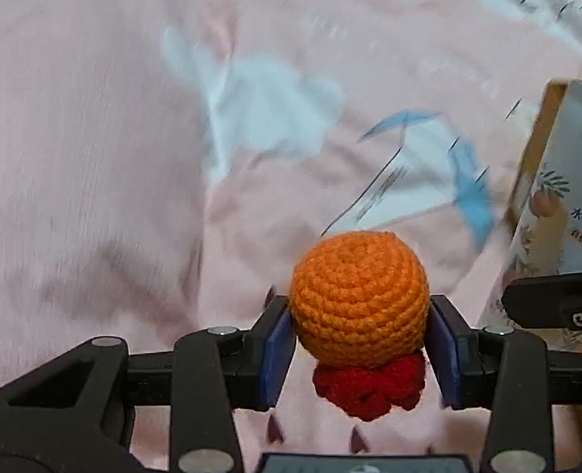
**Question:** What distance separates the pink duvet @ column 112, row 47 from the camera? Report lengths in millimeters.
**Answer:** 278 millimeters

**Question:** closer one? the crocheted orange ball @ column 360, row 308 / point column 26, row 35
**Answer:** the crocheted orange ball @ column 360, row 308

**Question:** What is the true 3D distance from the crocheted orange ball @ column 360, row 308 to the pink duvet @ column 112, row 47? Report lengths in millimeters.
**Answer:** 225 millimeters

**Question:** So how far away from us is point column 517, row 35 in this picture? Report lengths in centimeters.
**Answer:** 43.6 centimeters

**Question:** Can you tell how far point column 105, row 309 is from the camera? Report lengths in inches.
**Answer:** 7.8 inches

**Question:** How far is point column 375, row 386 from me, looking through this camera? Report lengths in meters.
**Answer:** 0.138 meters

